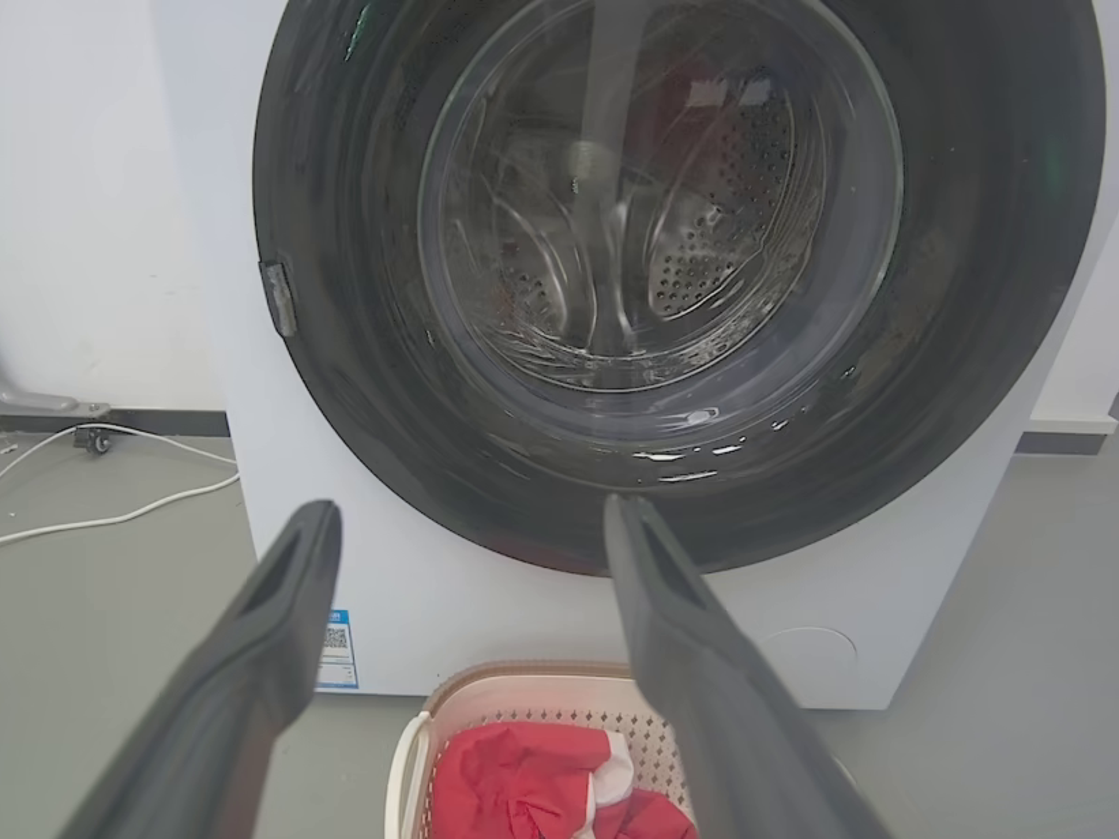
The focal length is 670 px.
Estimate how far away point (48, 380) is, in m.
1.15
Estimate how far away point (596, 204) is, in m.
0.47
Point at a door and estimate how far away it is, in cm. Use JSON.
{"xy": [972, 273], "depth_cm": 39.1}
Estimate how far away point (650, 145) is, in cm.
44.0
